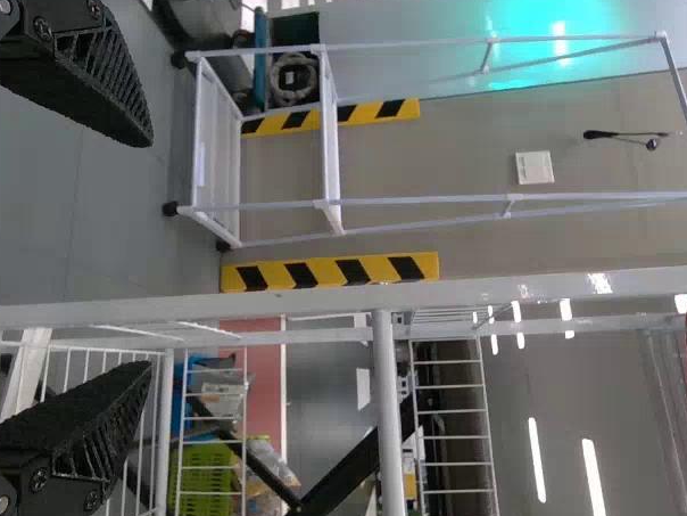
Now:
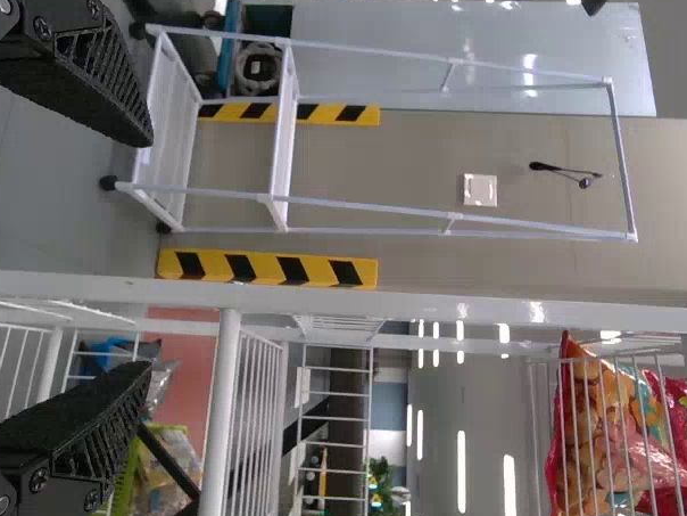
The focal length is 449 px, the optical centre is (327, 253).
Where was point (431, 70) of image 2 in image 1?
[468, 53]
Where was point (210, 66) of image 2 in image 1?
[245, 83]
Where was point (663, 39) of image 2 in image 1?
out of view
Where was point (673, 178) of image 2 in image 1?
out of view
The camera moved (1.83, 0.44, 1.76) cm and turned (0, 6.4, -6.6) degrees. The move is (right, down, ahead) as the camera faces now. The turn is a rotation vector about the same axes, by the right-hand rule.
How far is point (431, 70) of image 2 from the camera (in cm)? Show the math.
Same point in image 1: (468, 53)
Lens distortion: small
Corrected for the turn = (468, 53) rotated by (0, -6.4, 6.6) degrees = (436, 73)
Parallax in x = 436 − 431 = 5 px, too small to triangulate
Estimated depth ≈ 180.8 cm
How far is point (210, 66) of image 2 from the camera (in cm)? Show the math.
Same point in image 1: (245, 83)
Lens distortion: small
Corrected for the turn = (245, 83) rotated by (0, -6.4, 6.6) degrees = (213, 67)
Parallax in x = 213 − 210 = 3 px, too small to triangulate
Estimated depth ≈ 180.3 cm
